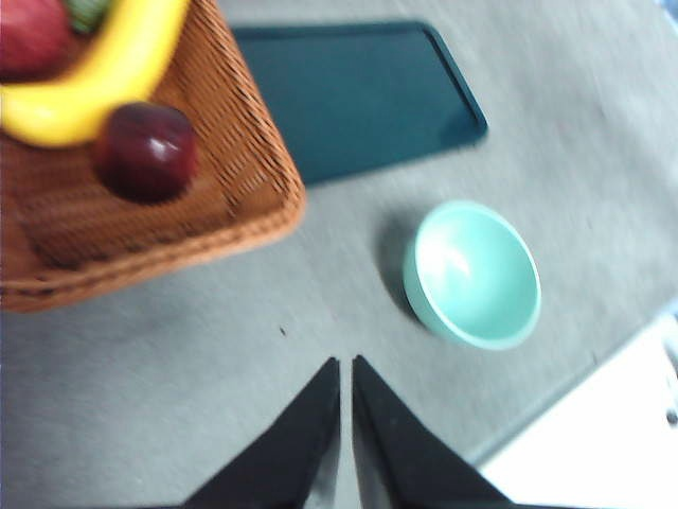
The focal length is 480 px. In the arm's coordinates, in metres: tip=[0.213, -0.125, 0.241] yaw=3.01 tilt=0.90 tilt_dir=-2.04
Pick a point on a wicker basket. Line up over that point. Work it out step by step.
Wicker basket: at (78, 243)
Spot straight below the gripper: (218, 450)
Error right in the image: about -0.104 m
Error up in the image: about 0.119 m
Image right, in the arm's axes = (cos(yaw), sin(yaw)) = (cos(3.01), sin(3.01)) = (-0.991, 0.131)
Image up, in the arm's axes = (-sin(yaw), cos(yaw)) = (-0.131, -0.991)
Move = error right * image right + error up * image up = -0.104 * (-0.991, 0.131) + 0.119 * (-0.131, -0.991) = (0.087, -0.132) m
Target = tip + move = (0.213, -0.125) + (0.087, -0.132) = (0.300, -0.257) m
Distance to move = sqrt(0.087^2 + (-0.132)^2) = 0.158 m
Lined up already (within 0.02 m)? 0.158 >= 0.02, so no
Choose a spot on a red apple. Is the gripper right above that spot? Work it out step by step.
Red apple: at (146, 143)
Spot straight below the gripper: (218, 450)
Error right in the image: about -0.072 m
Error up in the image: about 0.162 m
Image right, in the arm's axes = (cos(yaw), sin(yaw)) = (cos(3.01), sin(3.01)) = (-0.991, 0.131)
Image up, in the arm's axes = (-sin(yaw), cos(yaw)) = (-0.131, -0.991)
Move = error right * image right + error up * image up = -0.072 * (-0.991, 0.131) + 0.162 * (-0.131, -0.991) = (0.050, -0.170) m
Target = tip + move = (0.213, -0.125) + (0.050, -0.170) = (0.263, -0.295) m
Distance to move = sqrt(0.050^2 + (-0.170)^2) = 0.177 m
Lined up (within 0.02 m)? 0.177 >= 0.02, so no
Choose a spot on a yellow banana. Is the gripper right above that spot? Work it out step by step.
Yellow banana: at (59, 111)
Spot straight below the gripper: (218, 450)
Error right in the image: about -0.124 m
Error up in the image: about 0.181 m
Image right, in the arm's axes = (cos(yaw), sin(yaw)) = (cos(3.01), sin(3.01)) = (-0.991, 0.131)
Image up, in the arm's axes = (-sin(yaw), cos(yaw)) = (-0.131, -0.991)
Move = error right * image right + error up * image up = -0.124 * (-0.991, 0.131) + 0.181 * (-0.131, -0.991) = (0.099, -0.196) m
Target = tip + move = (0.213, -0.125) + (0.099, -0.196) = (0.312, -0.321) m
Distance to move = sqrt(0.099^2 + (-0.196)^2) = 0.220 m
Lined up (within 0.02 m)? 0.220 >= 0.02, so no
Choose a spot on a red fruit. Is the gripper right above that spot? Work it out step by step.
Red fruit: at (34, 25)
Spot straight below the gripper: (218, 450)
Error right in the image: about -0.147 m
Error up in the image: about 0.224 m
Image right, in the arm's axes = (cos(yaw), sin(yaw)) = (cos(3.01), sin(3.01)) = (-0.991, 0.131)
Image up, in the arm's axes = (-sin(yaw), cos(yaw)) = (-0.131, -0.991)
Move = error right * image right + error up * image up = -0.147 * (-0.991, 0.131) + 0.224 * (-0.131, -0.991) = (0.116, -0.241) m
Target = tip + move = (0.213, -0.125) + (0.116, -0.241) = (0.329, -0.366) m
Distance to move = sqrt(0.116^2 + (-0.241)^2) = 0.267 m
Lined up (within 0.02 m)? 0.267 >= 0.02, so no
